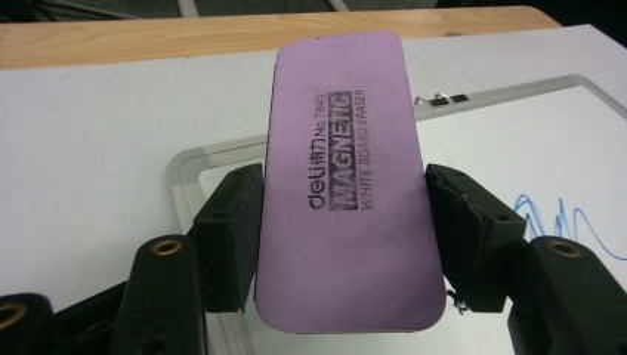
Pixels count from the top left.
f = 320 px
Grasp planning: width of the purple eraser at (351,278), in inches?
Approx. 1.9 inches
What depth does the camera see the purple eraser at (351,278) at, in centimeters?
Approx. 8.6 centimeters
